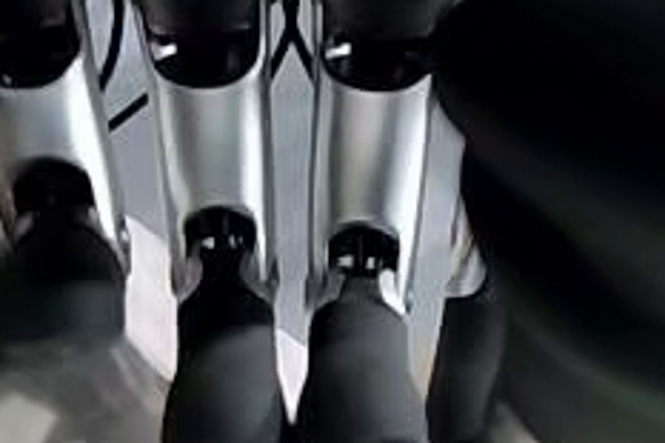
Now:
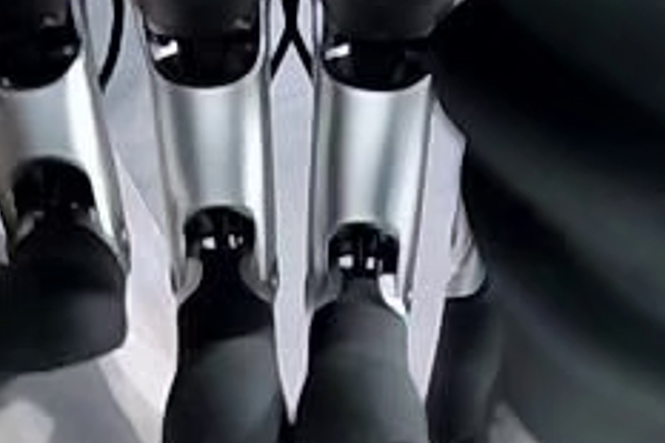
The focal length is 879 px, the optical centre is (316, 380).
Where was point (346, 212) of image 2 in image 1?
on the gripper
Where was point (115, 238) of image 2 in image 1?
on the gripper
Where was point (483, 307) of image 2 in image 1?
on the gripper
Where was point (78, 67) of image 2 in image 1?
on the gripper
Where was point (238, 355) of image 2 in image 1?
on the gripper
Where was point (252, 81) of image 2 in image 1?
on the gripper
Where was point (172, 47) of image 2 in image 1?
on the gripper
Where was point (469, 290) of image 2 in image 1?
on the gripper
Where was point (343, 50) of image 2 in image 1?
on the gripper
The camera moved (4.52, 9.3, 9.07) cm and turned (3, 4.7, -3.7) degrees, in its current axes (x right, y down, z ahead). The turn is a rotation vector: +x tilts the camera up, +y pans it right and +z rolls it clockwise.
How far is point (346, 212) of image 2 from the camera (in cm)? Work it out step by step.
Same point in image 1: it moves with the camera, so can't triangulate
Estimated depth ≈ 12.9 cm
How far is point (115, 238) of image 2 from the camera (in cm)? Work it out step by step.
Same point in image 1: it moves with the camera, so can't triangulate
Estimated depth ≈ 13.3 cm
